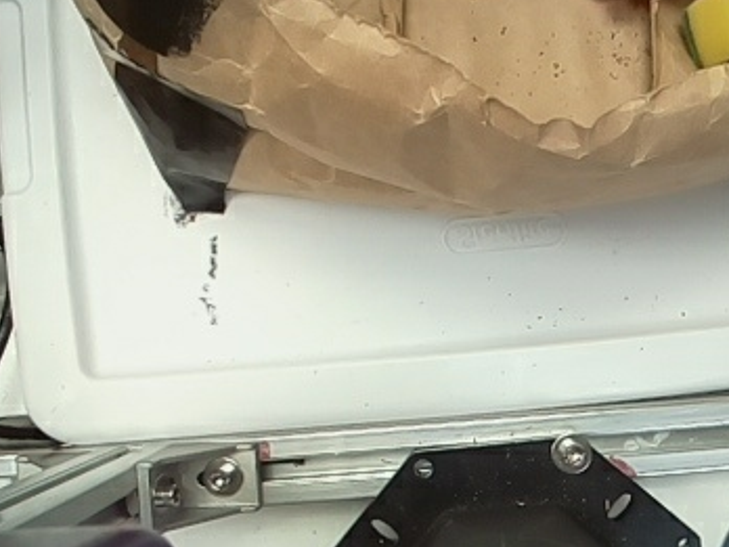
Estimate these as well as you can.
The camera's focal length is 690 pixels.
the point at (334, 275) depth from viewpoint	29.0 cm
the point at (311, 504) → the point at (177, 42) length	18.7 cm
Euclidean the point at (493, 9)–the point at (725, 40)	9.5 cm
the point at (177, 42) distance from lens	18.2 cm
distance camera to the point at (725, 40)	24.8 cm
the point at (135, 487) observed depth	27.8 cm
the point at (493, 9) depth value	29.4 cm
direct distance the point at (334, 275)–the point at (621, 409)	13.0 cm
